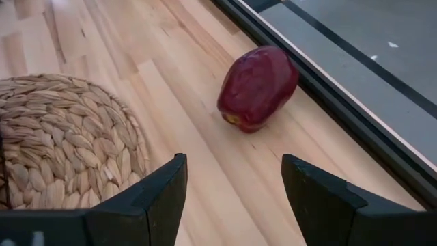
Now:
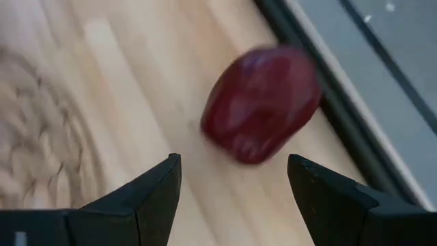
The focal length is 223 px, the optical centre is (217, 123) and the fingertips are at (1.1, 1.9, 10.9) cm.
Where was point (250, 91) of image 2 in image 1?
[246, 75]
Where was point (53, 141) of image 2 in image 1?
[119, 132]
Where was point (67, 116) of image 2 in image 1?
[127, 116]
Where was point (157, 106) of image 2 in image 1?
[187, 106]
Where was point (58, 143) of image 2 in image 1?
[122, 133]
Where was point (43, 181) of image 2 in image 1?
[113, 156]
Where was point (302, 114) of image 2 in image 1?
[286, 87]
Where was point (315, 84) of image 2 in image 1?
[290, 65]
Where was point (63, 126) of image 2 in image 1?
[125, 122]
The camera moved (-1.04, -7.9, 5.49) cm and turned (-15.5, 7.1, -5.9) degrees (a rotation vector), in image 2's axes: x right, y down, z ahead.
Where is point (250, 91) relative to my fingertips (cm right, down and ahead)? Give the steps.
Match in image 1: (246, 75)
Lens distortion: small
Without the rotation = (246, 75) rotated by (15.5, -7.1, 5.9) degrees = (228, 9)
Parallax in y = 9 - 91 = -82 px
Pixels from centre = 9 - 123 = -114 px
Depth = (focal length · move down - pixels from centre · move ahead) / parallax = (223 · (-7.9) - (-114) · 5.49) / (-82) = (-1761.7 - (-625.86)) / (-82) = -1135.84 / (-82) = 13.9 cm
Right of the camera = (x - centre x) · depth / focal length = (250 - 217) · 13.9 / 223 = 2.1 cm
Down from the camera = (y - centre y) · depth / focal length = (91 - 123) · 13.9 / 223 = -2.0 cm
From the fingertips = (right, down, depth) - fingertips = (2.1, -2.0, 13.9) - (1.1, 1.9, 10.9) = (1.0, -3.9, 3.0) cm
Between the fingers? no
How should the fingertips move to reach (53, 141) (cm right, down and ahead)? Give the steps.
Match in image 1: (119, 132)
Lens distortion: small
Without the rotation = (119, 132) rotated by (15.5, -7.1, 5.9) degrees = (83, 56)
Parallax in y = 56 - 141 = -85 px
Pixels from centre = 56 - 123 = -67 px
Depth = (focal length · move down - pixels from centre · move ahead) / parallax = (223 · (-7.9) - (-67) · 5.49) / (-85) = (-1761.7 - (-367.83)) / (-85) = -1393.87 / (-85) = 16.4 cm
Right of the camera = (x - centre x) · depth / focal length = (53 - 217) · 16.4 / 223 = -12.1 cm
Down from the camera = (y - centre y) · depth / focal length = (141 - 123) · 16.4 / 223 = 1.3 cm
From the fingertips = (right, down, depth) - fingertips = (-12.1, 1.3, 16.4) - (1.1, 1.9, 10.9) = (-13.2, -0.6, 5.5) cm
Between the fingers? no
